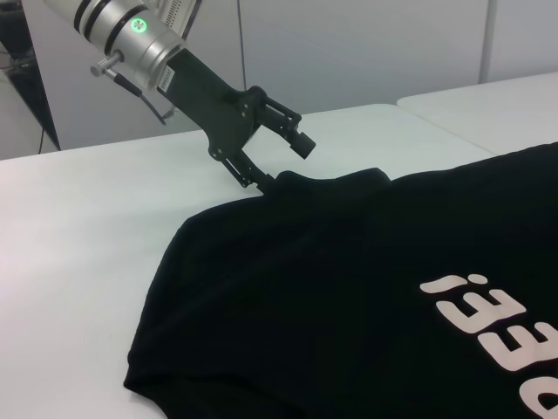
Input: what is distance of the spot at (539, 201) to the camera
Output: 0.494 metres
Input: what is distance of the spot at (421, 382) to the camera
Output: 0.309 metres
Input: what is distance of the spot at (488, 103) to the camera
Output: 0.774 metres
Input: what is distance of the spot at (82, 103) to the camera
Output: 0.890 metres
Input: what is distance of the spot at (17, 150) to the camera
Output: 1.581 metres
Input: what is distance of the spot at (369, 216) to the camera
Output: 0.478 metres
